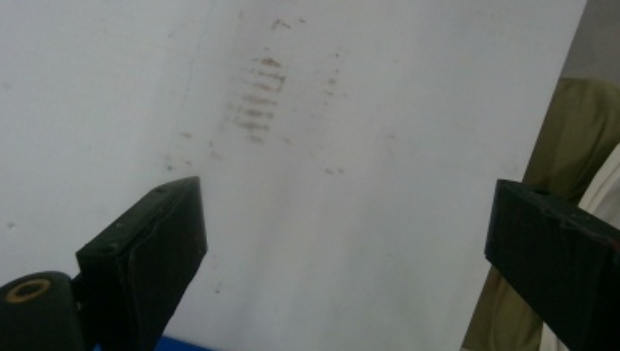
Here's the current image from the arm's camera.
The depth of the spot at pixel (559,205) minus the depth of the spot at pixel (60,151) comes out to -22.4 centimetres.
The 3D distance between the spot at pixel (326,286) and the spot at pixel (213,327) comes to 10.6 centimetres.
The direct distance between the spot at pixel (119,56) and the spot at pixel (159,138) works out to 7.8 centimetres.
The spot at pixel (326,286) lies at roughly 30.5 centimetres from the camera.
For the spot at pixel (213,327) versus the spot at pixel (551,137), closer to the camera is the spot at pixel (213,327).
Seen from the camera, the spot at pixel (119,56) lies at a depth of 29.5 centimetres.
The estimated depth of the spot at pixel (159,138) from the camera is 29.9 centimetres.
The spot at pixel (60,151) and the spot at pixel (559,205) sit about 35.4 centimetres from each other.
